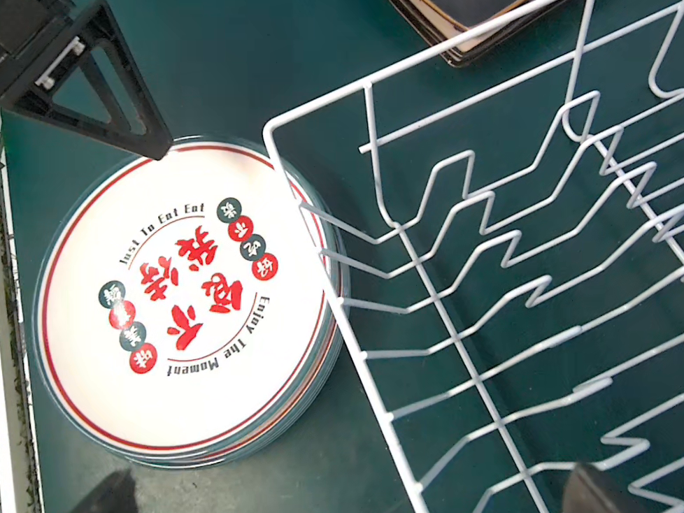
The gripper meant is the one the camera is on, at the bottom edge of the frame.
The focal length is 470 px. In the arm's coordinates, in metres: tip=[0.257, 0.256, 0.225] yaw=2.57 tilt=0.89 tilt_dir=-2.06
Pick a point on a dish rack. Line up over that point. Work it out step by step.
Dish rack: at (680, 244)
Where the gripper would land: (371, 459)
Error right in the image ≈ 0.201 m
Error up in the image ≈ 0.116 m
Image right, in the arm's axes = (cos(yaw), sin(yaw)) = (cos(2.57), sin(2.57)) = (-0.841, 0.541)
Image up, in the arm's axes = (-sin(yaw), cos(yaw)) = (-0.541, -0.841)
Move = error right × image right + error up × image up = 0.201 × (-0.841, 0.541) + 0.116 × (-0.541, -0.841) = (-0.232, 0.011) m
Target = tip + move = (0.257, 0.256) + (-0.232, 0.011) = (0.025, 0.267) m
Length of the move = √((-0.232)² + 0.011²) = 0.232 m
Lined up before the move (within 0.02 m)? 0.232 ≥ 0.02, so no
